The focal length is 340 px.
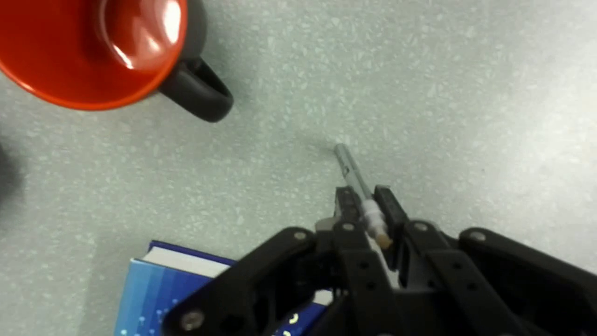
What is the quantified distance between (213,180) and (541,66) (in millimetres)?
247

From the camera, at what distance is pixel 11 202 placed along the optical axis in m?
0.254

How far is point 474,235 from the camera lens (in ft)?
0.391

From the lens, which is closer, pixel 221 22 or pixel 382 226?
pixel 382 226

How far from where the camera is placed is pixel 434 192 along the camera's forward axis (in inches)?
10.48

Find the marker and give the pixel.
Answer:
(353, 173)

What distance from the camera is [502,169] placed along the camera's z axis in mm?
263

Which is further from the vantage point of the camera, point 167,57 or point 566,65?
point 566,65

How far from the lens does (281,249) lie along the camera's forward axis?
0.113 metres

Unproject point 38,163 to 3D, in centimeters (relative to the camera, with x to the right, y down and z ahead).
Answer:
(-18.9, -0.4, 24.6)

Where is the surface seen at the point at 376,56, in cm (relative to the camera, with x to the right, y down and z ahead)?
(5.1, -7.6, 23.2)

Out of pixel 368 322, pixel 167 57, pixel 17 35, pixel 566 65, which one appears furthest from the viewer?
pixel 566 65

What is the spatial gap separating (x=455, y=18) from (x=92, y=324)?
366 mm

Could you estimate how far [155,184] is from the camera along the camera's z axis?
255mm

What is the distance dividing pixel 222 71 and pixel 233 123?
36 mm

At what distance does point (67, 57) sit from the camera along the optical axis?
0.642 ft

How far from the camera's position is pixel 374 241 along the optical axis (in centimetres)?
15.2

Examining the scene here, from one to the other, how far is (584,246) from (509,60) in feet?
0.587
